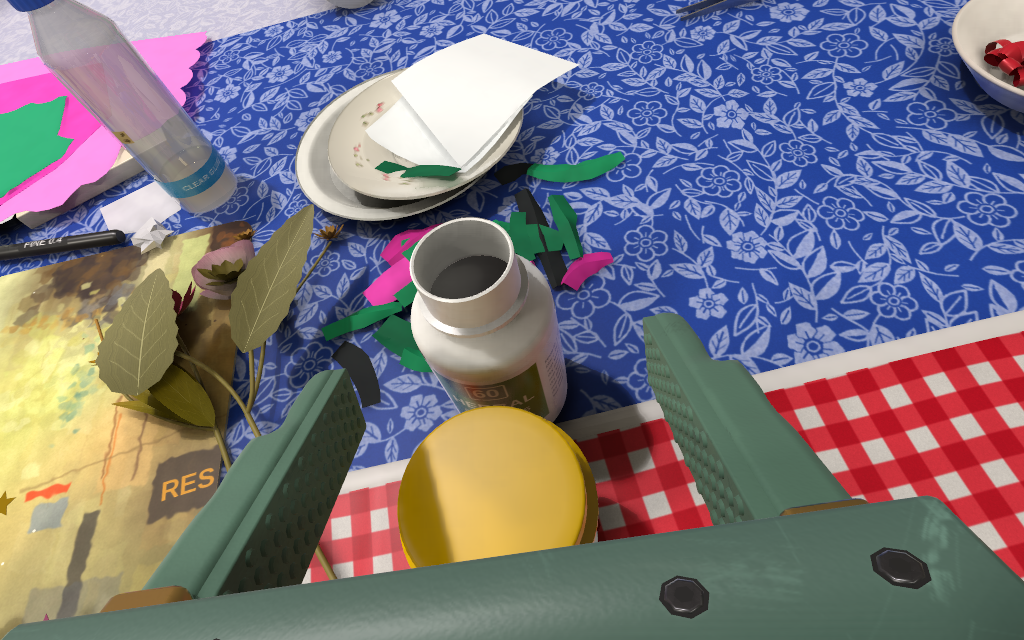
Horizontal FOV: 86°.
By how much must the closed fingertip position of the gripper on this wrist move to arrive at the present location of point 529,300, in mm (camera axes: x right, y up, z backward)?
(9, 21, -27)

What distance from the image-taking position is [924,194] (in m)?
0.269

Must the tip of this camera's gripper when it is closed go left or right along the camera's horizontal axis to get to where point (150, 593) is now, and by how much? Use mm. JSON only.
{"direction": "left", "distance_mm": 50}

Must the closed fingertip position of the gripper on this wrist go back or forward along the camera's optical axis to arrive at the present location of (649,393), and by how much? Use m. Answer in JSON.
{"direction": "forward", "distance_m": 0.086}

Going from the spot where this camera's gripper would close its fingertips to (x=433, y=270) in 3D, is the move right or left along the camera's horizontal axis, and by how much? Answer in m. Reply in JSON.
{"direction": "left", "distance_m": 0.023}

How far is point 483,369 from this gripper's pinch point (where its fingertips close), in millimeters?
25

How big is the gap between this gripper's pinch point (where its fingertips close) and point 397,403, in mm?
117

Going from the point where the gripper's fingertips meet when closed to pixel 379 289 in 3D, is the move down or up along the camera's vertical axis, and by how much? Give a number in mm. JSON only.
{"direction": "up", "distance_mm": 31}

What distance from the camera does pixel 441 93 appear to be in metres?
0.330

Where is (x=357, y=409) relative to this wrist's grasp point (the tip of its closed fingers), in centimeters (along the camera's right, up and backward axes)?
(-3.9, -1.0, 0.1)

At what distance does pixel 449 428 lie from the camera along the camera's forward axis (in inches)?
6.75

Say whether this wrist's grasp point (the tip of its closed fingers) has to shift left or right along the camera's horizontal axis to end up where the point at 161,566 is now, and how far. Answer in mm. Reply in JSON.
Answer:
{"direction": "left", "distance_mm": 55}

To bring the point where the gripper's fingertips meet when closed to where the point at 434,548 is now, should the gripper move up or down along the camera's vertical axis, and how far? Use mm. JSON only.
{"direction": "down", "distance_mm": 49}

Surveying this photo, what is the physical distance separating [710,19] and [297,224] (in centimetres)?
30.0

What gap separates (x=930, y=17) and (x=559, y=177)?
252 mm

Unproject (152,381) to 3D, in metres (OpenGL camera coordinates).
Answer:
(-0.155, -0.027, -0.237)

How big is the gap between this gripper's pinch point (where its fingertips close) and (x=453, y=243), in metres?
0.053

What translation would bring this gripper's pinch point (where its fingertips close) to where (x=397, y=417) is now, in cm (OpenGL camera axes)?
(-4.9, -3.0, -10.0)

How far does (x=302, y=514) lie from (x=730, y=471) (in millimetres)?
84

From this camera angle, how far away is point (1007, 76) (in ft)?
0.938
